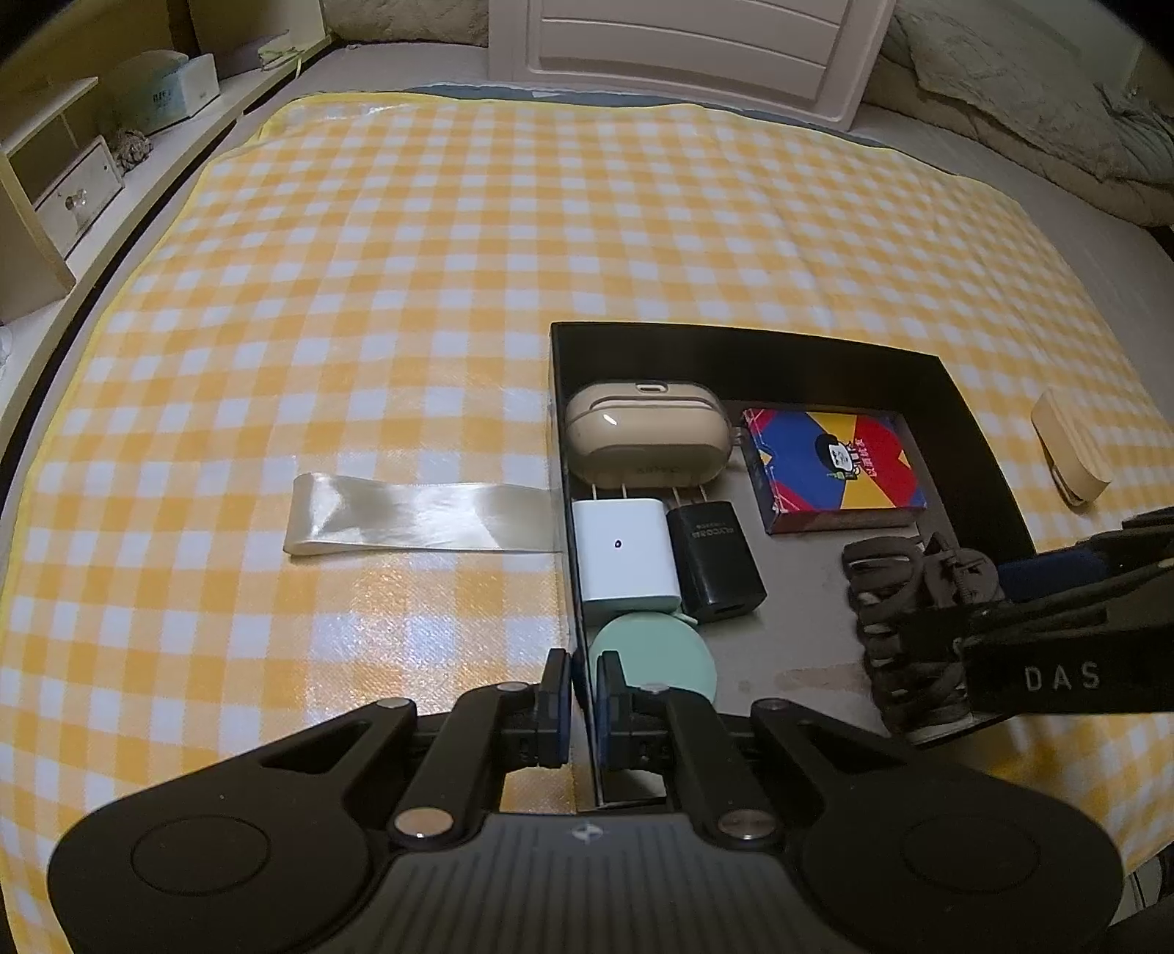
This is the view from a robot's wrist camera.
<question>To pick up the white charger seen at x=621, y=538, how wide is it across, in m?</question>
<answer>0.036m.</answer>
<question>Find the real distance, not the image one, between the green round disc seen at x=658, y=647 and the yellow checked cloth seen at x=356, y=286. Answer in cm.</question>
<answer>27.2cm.</answer>
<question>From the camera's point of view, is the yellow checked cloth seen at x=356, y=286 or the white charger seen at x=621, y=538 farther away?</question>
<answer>The yellow checked cloth.</answer>
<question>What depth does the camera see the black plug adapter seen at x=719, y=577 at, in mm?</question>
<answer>210mm.</answer>
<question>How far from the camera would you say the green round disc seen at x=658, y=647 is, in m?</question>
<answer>0.197m.</answer>
